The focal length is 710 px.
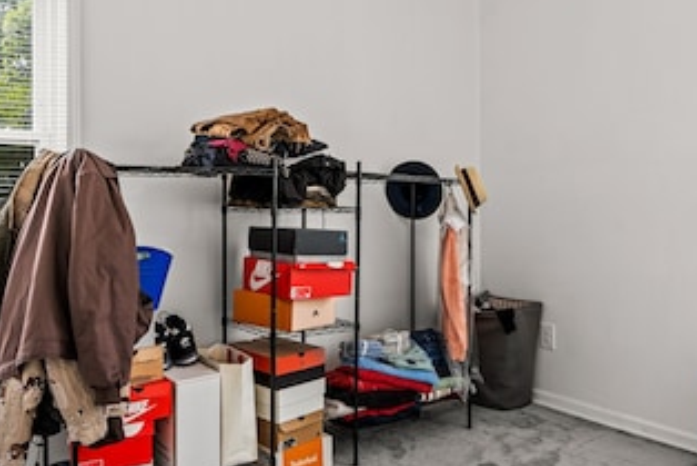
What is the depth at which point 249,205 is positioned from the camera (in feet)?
9.90

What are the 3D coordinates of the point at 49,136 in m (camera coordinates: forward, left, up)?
(2.77, 1.16, 0.38)

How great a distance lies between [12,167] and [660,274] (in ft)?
9.41

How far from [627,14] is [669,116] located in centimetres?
56

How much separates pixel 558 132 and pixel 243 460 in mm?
2322

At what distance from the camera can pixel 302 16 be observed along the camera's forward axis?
3455 mm

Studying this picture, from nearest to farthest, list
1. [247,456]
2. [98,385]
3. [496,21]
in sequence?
[98,385] → [247,456] → [496,21]

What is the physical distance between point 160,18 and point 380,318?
6.21 feet

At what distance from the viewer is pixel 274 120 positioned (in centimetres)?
289

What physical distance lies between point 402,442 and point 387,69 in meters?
1.92

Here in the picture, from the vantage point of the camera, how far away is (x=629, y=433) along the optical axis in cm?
345

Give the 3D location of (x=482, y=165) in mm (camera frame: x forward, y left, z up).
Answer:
(4206, -810, 411)

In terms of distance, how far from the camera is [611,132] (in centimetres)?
352

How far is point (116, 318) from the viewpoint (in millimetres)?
2059

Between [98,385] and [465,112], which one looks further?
[465,112]

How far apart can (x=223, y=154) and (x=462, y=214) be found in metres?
1.41

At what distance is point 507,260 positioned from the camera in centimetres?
408

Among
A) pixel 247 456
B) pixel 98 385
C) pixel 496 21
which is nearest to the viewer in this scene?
pixel 98 385

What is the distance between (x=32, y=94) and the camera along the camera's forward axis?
9.01 ft

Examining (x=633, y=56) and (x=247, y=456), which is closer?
(x=247, y=456)

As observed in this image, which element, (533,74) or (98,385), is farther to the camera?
(533,74)

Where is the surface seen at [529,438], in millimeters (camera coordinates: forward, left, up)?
(3403, -869, -976)

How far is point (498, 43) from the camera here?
13.4ft
